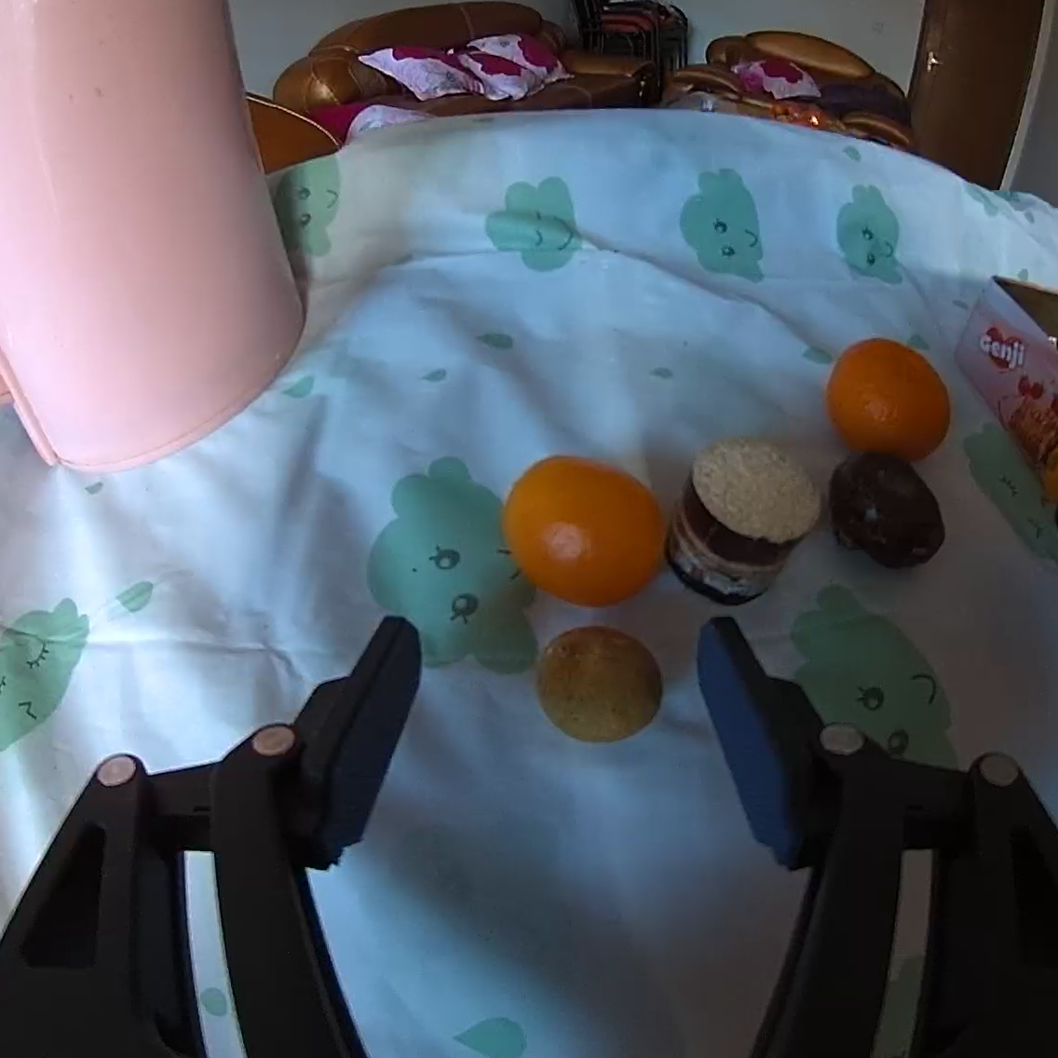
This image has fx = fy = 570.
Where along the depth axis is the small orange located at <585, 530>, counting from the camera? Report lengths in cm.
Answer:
12.6 cm
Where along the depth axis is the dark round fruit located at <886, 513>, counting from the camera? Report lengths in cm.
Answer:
13.5 cm
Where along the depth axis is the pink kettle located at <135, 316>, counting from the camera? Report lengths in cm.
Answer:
14.4 cm
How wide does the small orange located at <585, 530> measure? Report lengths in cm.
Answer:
3.9 cm
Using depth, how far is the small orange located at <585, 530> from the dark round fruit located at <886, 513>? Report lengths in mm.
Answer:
83 mm
